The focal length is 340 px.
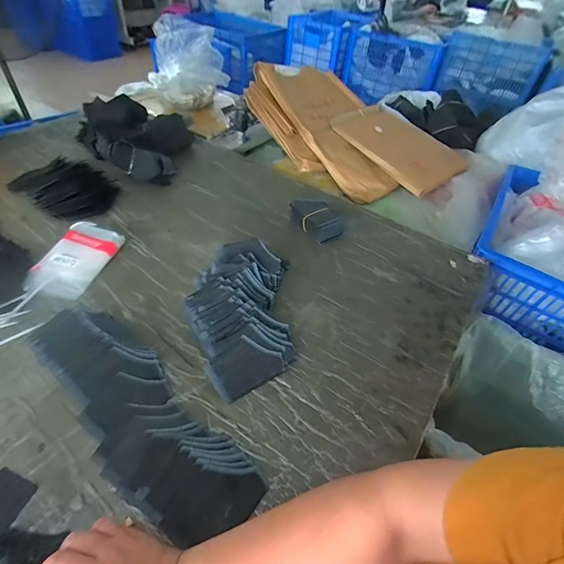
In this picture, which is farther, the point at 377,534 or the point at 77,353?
the point at 77,353

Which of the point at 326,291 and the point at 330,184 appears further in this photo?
the point at 330,184

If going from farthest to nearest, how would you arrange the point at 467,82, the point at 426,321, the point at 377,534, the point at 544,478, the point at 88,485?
the point at 467,82
the point at 426,321
the point at 88,485
the point at 377,534
the point at 544,478

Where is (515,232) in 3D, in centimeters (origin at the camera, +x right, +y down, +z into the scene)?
(55.4, -11.7, 80.7)

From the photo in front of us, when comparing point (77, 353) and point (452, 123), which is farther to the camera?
point (452, 123)

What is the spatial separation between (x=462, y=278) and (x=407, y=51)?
6.845 feet

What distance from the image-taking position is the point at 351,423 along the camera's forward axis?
1.533ft

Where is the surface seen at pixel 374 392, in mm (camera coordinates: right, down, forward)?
(137, 163, 503)

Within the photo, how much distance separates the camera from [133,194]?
795 mm

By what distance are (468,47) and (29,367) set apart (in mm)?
2577

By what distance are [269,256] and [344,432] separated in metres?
0.32

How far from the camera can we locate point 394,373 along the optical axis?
527mm

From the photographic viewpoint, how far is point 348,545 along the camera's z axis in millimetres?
292

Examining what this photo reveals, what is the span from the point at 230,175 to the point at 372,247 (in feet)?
1.32

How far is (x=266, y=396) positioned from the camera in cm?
49.1

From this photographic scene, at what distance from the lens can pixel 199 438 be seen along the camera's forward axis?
440 mm

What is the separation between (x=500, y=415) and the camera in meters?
0.81

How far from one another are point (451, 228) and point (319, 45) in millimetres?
2113

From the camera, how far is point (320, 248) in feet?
2.33

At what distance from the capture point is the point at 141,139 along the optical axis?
890mm

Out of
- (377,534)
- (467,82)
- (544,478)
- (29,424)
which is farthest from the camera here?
(467,82)

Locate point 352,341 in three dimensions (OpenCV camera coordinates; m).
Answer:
(0.117, 0.098, 0.563)

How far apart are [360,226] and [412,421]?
42.7cm
